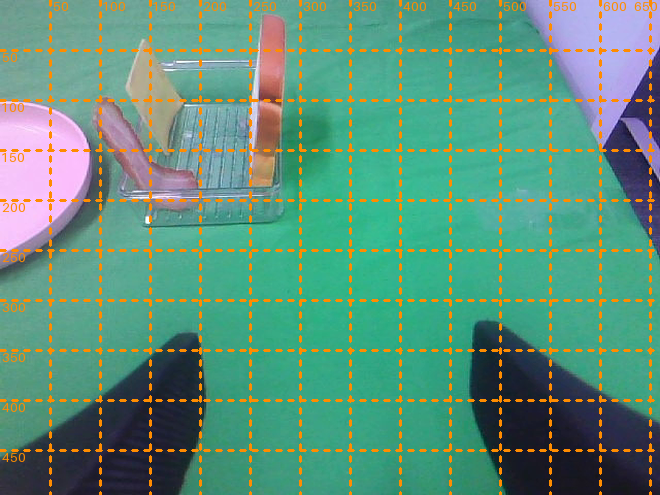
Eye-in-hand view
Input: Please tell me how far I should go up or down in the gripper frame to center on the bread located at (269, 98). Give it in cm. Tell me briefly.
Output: 2.2 cm up relative to the gripper axis.
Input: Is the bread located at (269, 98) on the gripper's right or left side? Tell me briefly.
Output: The answer is left.
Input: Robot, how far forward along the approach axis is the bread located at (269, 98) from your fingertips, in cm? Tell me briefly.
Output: 32.4 cm from the fingertips.
